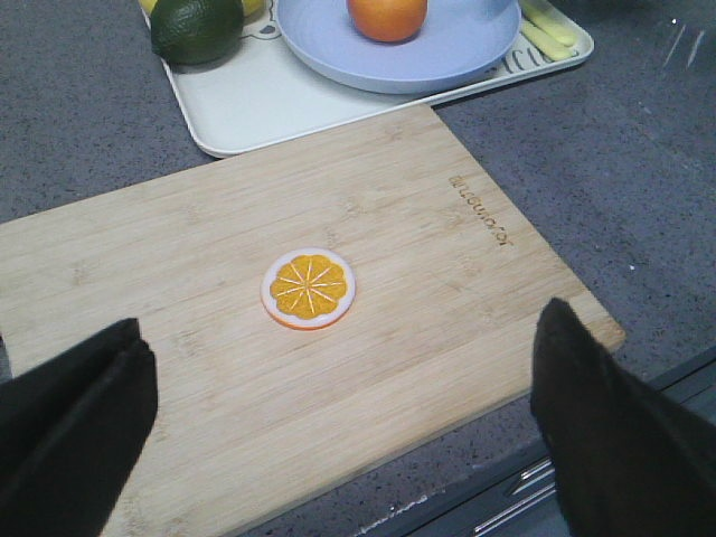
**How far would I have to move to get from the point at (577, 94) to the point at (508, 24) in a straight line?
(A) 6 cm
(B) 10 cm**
B

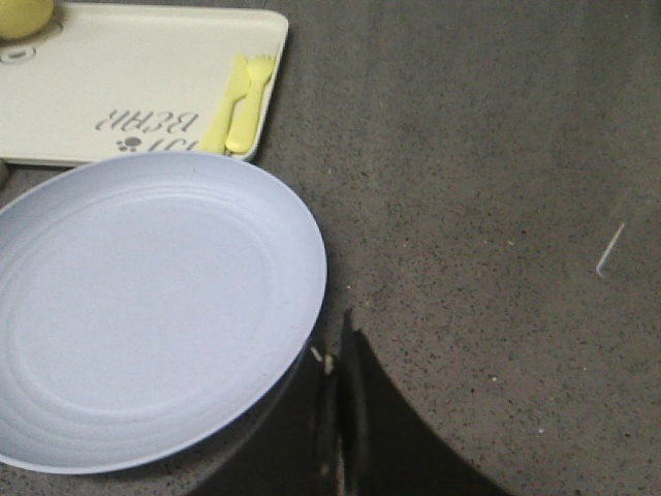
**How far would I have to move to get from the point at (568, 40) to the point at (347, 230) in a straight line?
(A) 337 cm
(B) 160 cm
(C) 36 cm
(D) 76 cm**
C

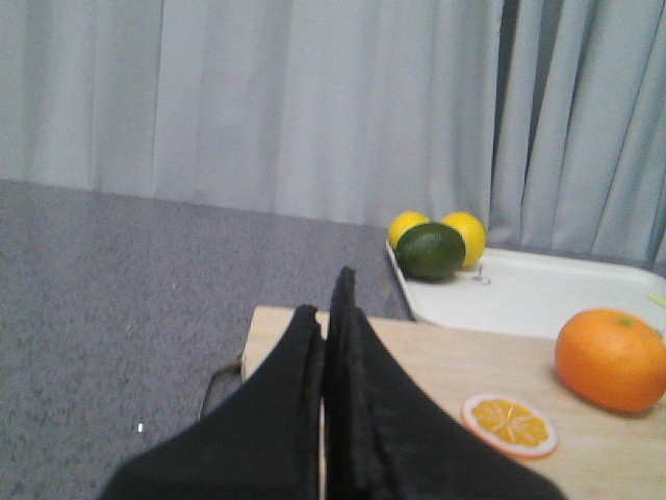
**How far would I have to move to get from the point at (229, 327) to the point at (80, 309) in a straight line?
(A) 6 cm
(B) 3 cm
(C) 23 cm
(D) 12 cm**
D

